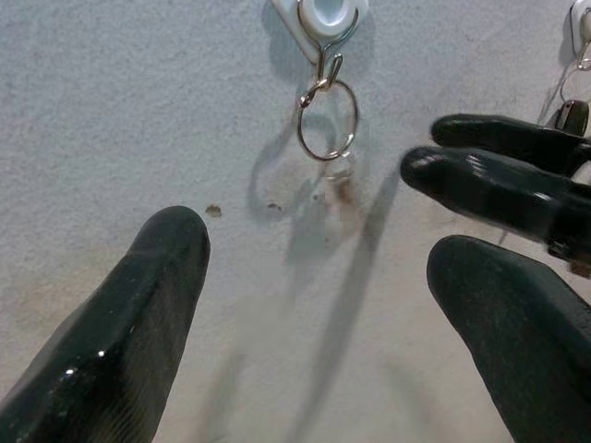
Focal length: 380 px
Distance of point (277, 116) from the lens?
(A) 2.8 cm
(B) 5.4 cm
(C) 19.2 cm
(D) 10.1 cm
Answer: (C) 19.2 cm
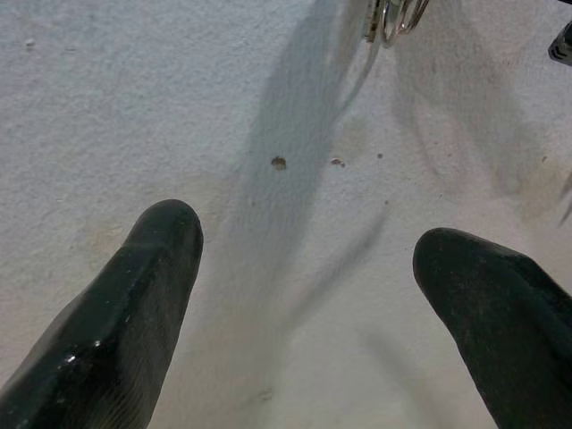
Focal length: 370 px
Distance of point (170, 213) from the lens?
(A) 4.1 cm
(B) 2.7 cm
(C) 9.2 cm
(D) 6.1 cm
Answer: (C) 9.2 cm
